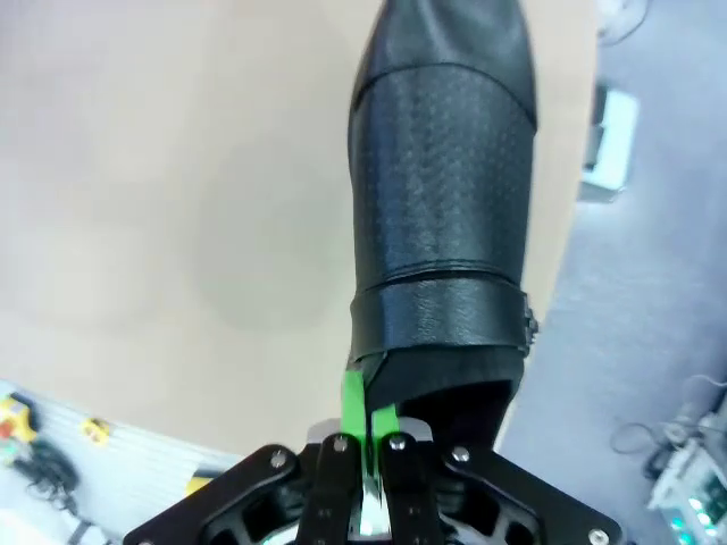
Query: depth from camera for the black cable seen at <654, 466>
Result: 153.2 centimetres
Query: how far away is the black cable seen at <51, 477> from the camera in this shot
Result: 68.5 centimetres
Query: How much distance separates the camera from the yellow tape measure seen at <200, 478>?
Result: 60.8 centimetres
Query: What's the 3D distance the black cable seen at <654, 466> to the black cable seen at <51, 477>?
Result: 237.7 centimetres
